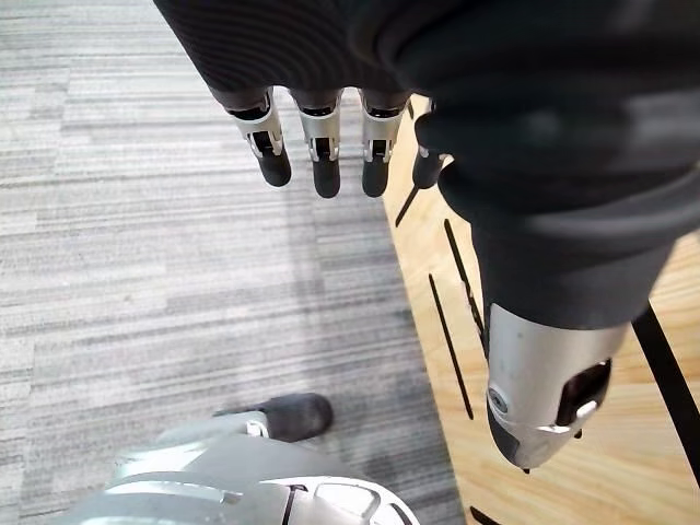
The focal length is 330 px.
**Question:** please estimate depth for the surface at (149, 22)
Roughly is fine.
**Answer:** The surface at (149, 22) appears at a camera distance of 78cm.

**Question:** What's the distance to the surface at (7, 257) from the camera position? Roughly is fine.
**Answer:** The picture puts the surface at (7, 257) at a depth of 55cm.

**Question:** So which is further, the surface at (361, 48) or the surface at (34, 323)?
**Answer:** Of the surface at (361, 48) and the surface at (34, 323), the camera is farther from the surface at (34, 323).

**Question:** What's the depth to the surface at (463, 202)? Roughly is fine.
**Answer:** Relative to the camera, the surface at (463, 202) sits at a depth of 7cm.

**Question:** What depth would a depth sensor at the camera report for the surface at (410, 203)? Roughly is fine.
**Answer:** From the viewpoint of this photo, the surface at (410, 203) is 49cm away.

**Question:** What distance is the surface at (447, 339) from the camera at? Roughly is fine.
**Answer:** From the lens, the surface at (447, 339) is about 43cm away.

